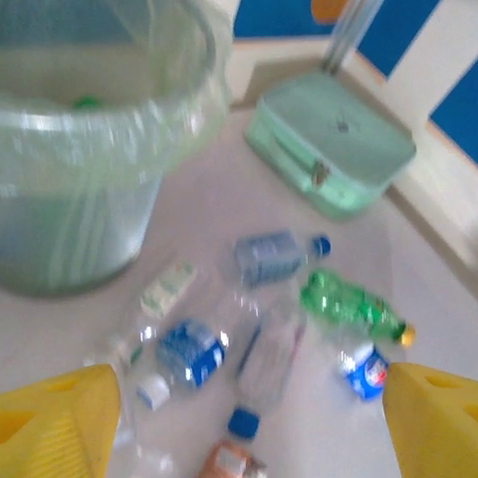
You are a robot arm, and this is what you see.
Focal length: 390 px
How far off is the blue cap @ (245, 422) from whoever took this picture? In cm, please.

39.4 cm

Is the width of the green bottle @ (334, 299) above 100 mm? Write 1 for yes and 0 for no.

0

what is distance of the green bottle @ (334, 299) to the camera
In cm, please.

51.3 cm

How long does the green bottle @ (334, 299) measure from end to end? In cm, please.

16.1 cm

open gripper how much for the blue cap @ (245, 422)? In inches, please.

1.1 in

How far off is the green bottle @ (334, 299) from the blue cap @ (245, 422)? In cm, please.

19.8 cm

